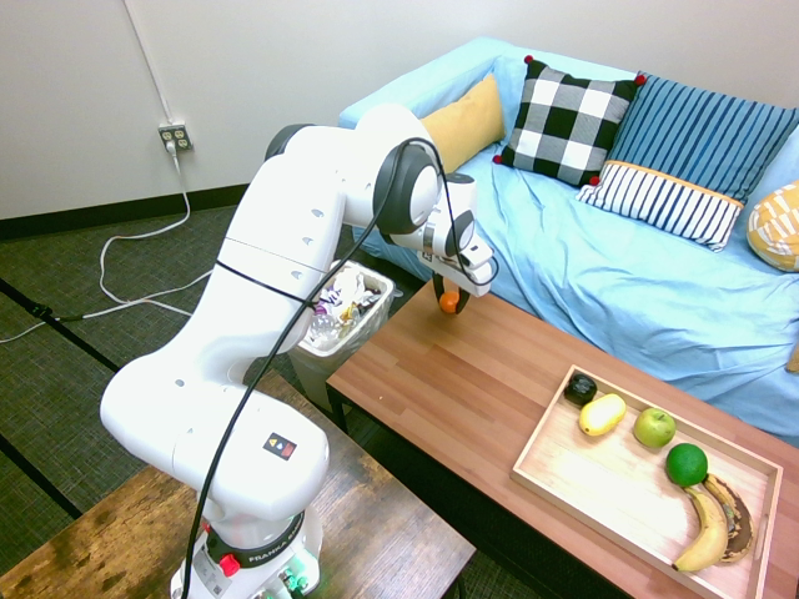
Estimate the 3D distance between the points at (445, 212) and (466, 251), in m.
0.133
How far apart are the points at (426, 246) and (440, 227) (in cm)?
5.0
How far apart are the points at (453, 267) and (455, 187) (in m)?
0.207
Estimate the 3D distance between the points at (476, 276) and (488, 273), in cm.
3.6
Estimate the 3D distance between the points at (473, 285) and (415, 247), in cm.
18.0
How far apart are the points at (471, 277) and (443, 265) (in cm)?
8.3
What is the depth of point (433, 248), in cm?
96.2
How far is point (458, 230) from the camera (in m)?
0.935
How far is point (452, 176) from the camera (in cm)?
99.0
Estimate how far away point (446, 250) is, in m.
0.950
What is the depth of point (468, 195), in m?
0.976
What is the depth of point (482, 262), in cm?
104.9
